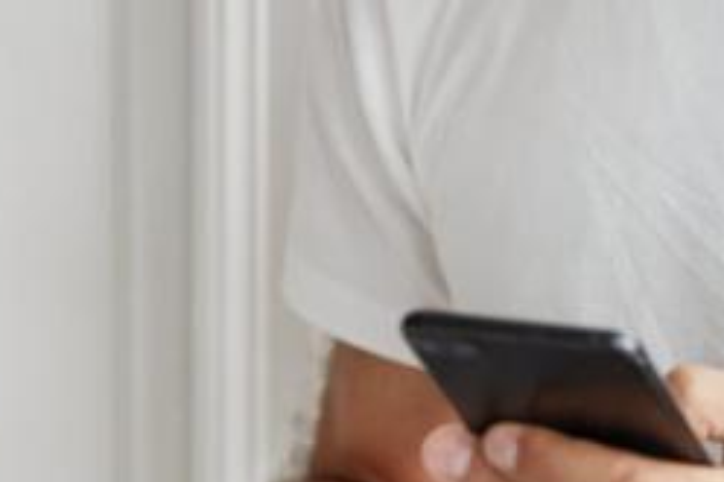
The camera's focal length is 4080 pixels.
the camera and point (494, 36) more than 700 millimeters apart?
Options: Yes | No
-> Yes
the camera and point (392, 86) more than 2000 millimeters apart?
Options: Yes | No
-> No
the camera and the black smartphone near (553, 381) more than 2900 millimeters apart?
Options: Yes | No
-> No
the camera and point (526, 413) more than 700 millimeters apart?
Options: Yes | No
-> Yes
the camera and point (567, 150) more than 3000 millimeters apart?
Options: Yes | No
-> No
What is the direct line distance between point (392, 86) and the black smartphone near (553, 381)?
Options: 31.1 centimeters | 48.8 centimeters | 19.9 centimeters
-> 48.8 centimeters
